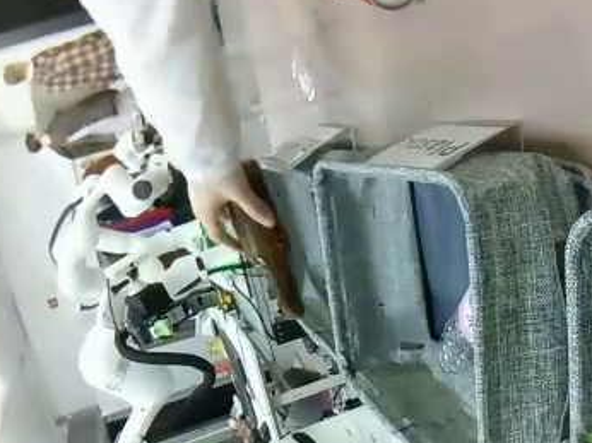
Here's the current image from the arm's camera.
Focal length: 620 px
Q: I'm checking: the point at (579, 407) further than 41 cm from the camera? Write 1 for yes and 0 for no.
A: 0
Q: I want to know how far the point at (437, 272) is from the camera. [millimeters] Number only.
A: 569
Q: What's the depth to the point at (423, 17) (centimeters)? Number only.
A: 49.1
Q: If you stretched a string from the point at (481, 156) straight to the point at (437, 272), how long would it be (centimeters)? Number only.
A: 20.2
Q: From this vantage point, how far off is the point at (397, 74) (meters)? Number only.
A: 0.558
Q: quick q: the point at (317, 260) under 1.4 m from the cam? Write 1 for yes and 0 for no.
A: 1
